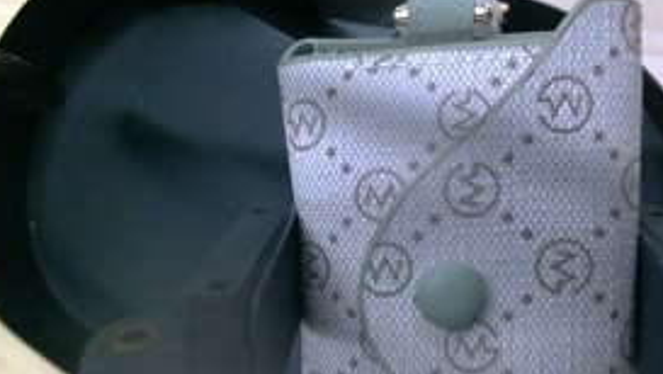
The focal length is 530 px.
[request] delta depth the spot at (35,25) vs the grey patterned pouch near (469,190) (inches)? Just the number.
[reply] 7.0
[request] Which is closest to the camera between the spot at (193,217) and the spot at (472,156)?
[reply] spot at (472,156)
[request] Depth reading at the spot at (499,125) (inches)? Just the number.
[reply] 2.9
